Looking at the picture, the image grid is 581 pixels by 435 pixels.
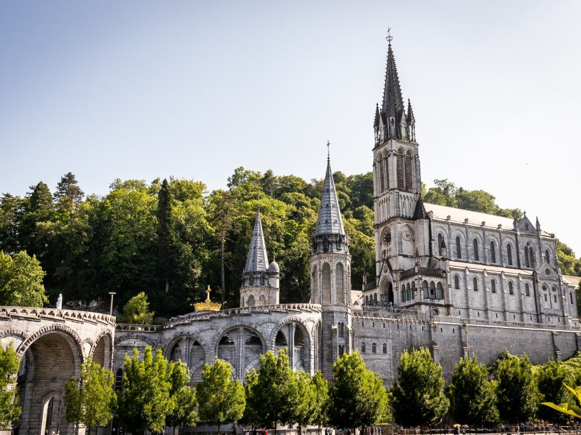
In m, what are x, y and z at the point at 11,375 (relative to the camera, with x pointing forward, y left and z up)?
(38.44, 15.97, -9.05)

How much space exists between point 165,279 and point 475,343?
32.6 metres

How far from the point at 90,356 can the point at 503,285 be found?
51445 mm

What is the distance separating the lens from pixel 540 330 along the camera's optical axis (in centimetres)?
7250

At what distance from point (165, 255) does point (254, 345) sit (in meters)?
23.9

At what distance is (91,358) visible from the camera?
44343 mm

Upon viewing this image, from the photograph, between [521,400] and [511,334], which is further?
[511,334]

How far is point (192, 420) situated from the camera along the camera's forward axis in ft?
138

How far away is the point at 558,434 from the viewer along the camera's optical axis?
4686 centimetres

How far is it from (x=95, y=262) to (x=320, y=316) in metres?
29.3

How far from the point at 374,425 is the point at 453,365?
23598 mm

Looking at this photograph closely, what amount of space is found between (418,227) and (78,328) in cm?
4602

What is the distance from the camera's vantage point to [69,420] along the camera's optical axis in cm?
3997

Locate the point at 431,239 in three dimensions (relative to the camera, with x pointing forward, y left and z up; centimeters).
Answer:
(7871, -1653, -255)

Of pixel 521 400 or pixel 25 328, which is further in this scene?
pixel 521 400

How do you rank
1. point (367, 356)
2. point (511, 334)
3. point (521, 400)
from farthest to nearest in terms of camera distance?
point (511, 334) → point (367, 356) → point (521, 400)

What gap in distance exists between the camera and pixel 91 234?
73302 mm

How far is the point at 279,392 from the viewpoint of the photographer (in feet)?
135

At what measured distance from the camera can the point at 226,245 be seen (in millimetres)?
77955

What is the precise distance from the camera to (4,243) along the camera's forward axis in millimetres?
74888

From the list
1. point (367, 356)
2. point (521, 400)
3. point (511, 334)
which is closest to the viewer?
point (521, 400)

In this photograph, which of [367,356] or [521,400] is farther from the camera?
[367,356]

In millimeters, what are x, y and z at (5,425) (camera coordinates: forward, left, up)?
(36818, 15611, -11387)
